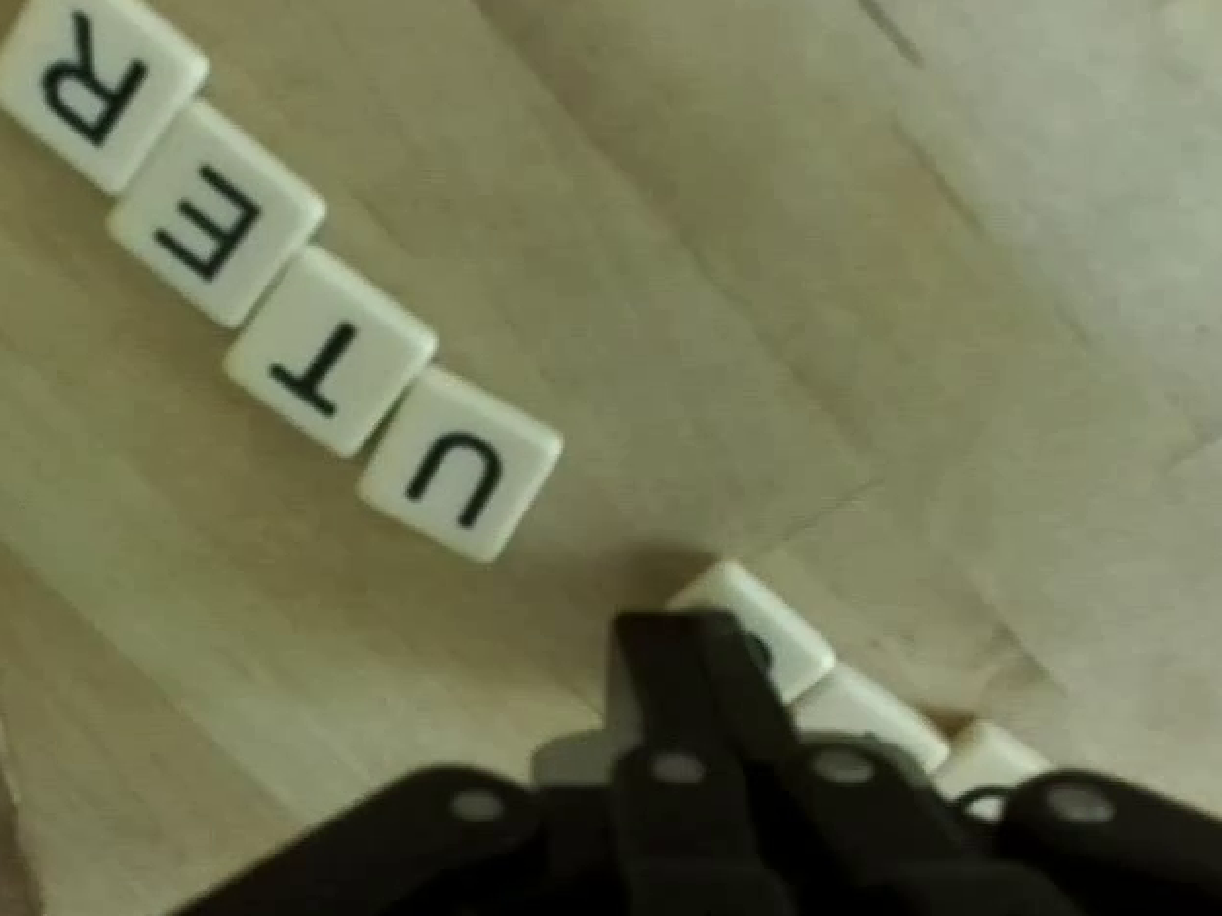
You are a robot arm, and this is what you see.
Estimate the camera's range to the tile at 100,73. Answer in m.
Roughly 0.15m from the viewpoint.
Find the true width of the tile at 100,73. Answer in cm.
Approximately 2cm.
